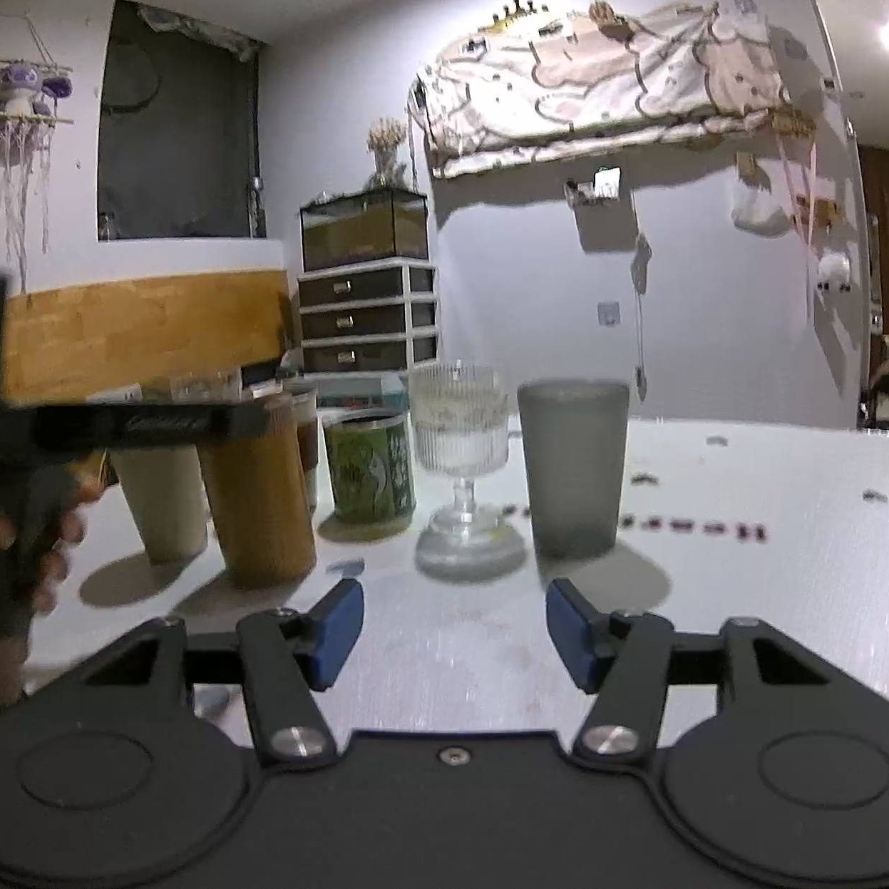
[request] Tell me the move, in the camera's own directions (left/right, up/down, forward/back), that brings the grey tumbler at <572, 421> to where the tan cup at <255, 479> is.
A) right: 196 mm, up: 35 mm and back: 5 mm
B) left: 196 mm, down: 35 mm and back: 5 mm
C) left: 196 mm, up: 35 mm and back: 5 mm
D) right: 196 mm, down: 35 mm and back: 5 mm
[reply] B)
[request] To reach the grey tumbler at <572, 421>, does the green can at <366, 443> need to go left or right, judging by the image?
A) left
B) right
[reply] B)
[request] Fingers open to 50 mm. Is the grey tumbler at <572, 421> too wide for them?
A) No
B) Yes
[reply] B)
